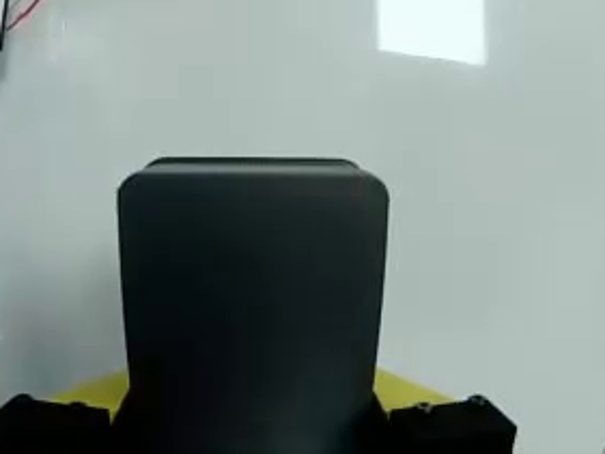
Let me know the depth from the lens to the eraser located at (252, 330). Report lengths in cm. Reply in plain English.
The range from the camera to the eraser located at (252, 330) is 8 centimeters.
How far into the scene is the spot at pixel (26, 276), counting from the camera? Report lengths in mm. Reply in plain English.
From the lens, the spot at pixel (26, 276) is about 181 millimeters away.
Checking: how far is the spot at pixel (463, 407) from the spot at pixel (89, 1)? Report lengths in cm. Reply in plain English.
The vector from the spot at pixel (463, 407) to the spot at pixel (89, 1) has a length of 20 centimeters.
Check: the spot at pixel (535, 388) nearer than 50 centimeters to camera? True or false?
True.
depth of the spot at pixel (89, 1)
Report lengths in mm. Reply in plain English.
In this image, the depth of the spot at pixel (89, 1) is roughly 167 millimeters.
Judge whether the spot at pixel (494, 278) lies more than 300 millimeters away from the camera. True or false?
False.
